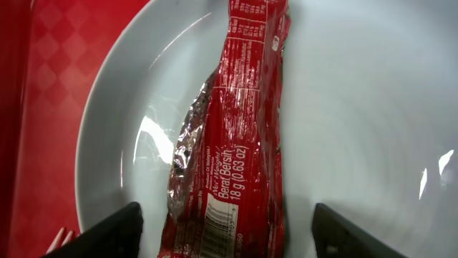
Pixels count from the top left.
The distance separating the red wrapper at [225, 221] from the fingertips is 0.9 cm.
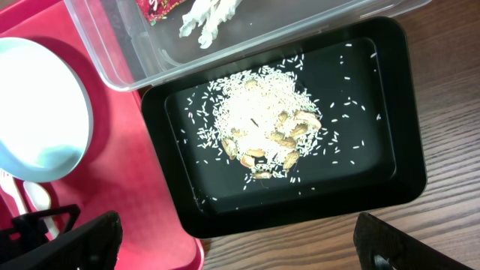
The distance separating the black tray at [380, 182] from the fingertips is 25.1 cm.
